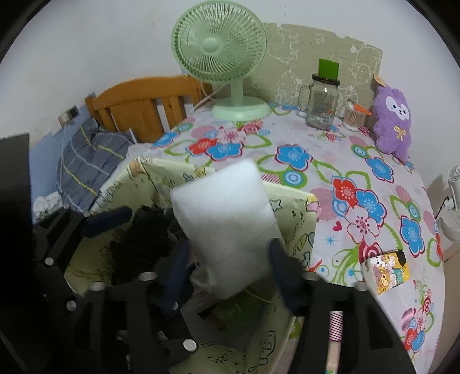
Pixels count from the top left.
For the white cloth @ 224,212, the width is 6.4 cm.
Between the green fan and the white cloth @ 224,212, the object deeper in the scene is the green fan.
